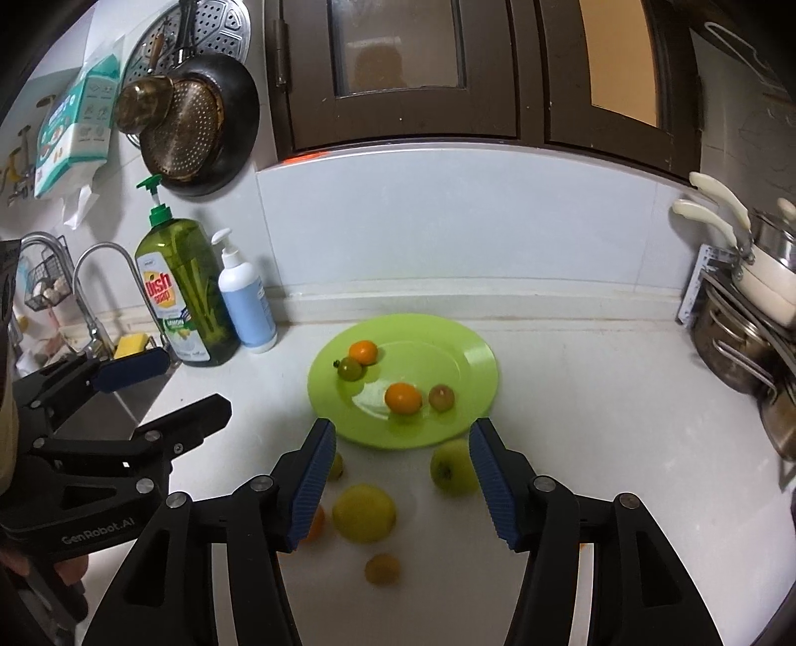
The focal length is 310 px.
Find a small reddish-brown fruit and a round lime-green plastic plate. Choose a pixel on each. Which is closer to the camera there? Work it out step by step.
Small reddish-brown fruit: pixel (442, 398), depth ~ 29.9 cm
Round lime-green plastic plate: pixel (478, 356), depth ~ 35.8 cm
Depths: 29.9 < 35.8
Closer: small reddish-brown fruit
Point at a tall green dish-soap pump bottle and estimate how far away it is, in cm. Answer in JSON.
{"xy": [187, 293], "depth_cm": 32.5}
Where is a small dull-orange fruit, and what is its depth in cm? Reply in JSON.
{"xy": [382, 569], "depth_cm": 17.4}
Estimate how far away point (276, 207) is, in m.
0.373
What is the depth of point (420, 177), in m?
0.343
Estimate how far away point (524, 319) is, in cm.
44.2
